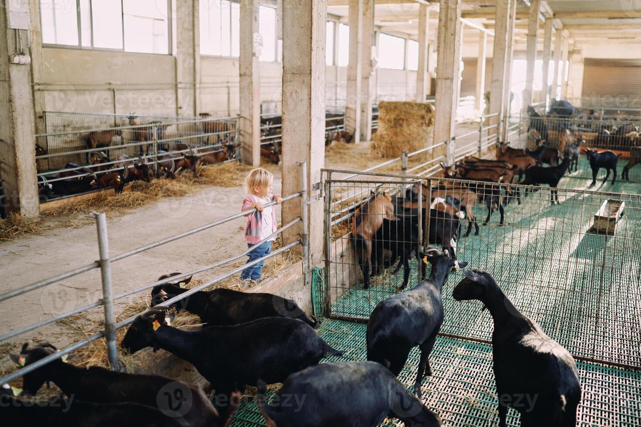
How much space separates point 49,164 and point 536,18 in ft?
54.0

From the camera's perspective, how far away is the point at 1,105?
24.1 feet

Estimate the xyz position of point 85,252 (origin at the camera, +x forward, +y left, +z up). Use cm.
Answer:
(652, 271, -45)

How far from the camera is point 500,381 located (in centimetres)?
420

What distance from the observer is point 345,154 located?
1545 centimetres

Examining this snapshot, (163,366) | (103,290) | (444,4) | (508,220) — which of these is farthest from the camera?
(444,4)

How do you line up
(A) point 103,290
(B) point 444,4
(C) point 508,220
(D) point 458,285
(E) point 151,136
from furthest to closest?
(E) point 151,136
(B) point 444,4
(C) point 508,220
(D) point 458,285
(A) point 103,290

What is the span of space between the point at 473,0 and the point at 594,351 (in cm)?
1718

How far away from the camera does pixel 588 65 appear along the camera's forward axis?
41844 mm

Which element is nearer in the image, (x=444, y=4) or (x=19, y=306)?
(x=19, y=306)

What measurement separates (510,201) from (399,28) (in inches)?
938

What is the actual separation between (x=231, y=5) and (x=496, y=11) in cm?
890

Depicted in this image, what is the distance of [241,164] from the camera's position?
42.5 feet

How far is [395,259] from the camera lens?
7.70 meters

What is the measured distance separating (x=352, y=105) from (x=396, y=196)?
10.2 m

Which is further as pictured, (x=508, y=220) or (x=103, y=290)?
(x=508, y=220)

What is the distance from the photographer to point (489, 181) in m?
10.4

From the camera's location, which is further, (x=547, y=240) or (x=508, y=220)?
(x=508, y=220)

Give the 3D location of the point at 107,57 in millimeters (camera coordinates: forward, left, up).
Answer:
(14555, 5475, 4015)

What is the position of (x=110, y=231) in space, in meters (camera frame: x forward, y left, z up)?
(7.45, 2.77, -0.24)

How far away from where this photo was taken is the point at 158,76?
635 inches

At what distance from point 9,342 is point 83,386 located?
1.14 metres

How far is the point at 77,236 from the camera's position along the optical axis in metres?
7.19
